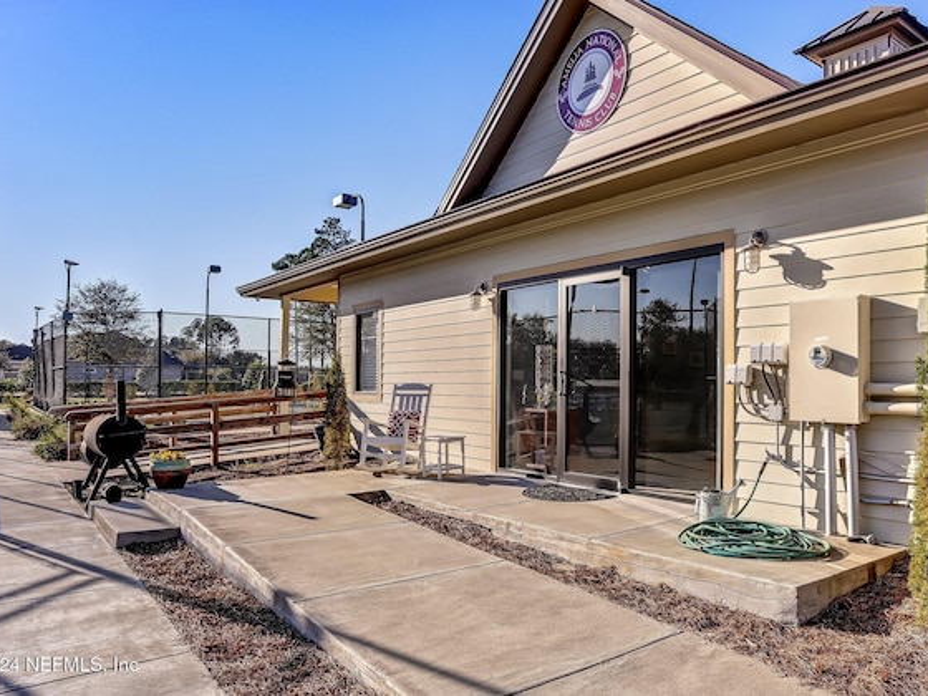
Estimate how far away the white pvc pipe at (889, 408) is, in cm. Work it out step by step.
Edge pixels: (864, 407), (920, 410)
True span ≈ 31.3 cm
Span in pixels = sqrt((920 - 864)^2 + (410 - 407)^2) = 56 px
Focal length ≈ 650 px
Distance = focal length * true span / span in pixels = 650 * 31.3 / 56 = 363.3 cm
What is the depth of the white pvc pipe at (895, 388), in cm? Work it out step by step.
Edge pixels: (866, 389), (918, 390)
True span ≈ 29.5 cm
Span in pixels = sqrt((918 - 866)^2 + (390 - 389)^2) = 52 px
Distance = focal length * true span / span in pixels = 650 * 29.5 / 52 = 368.8 cm
